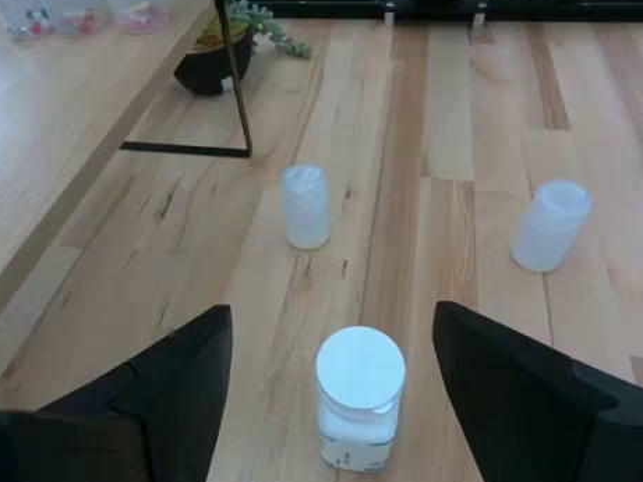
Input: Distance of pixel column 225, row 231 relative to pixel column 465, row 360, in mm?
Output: ~299 mm
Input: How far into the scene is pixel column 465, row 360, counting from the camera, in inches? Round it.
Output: ~4 in
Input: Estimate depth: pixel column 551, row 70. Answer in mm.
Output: ~504 mm
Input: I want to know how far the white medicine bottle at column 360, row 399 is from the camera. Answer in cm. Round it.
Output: ~19 cm
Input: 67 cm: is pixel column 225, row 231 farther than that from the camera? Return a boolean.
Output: False
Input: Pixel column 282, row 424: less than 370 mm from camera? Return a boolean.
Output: True
